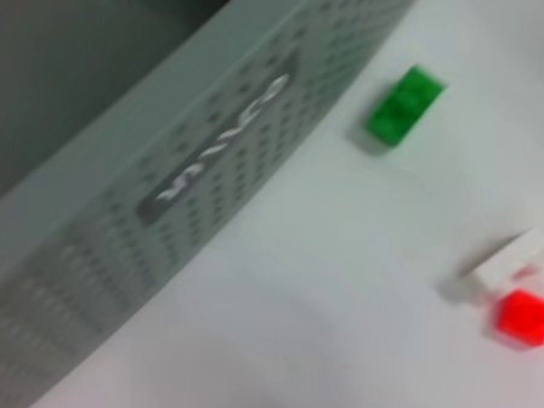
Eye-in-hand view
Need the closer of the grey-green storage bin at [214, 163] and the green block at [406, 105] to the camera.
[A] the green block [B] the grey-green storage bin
B

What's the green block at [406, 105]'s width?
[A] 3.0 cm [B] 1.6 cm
B

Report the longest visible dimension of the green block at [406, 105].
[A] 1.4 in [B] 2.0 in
A

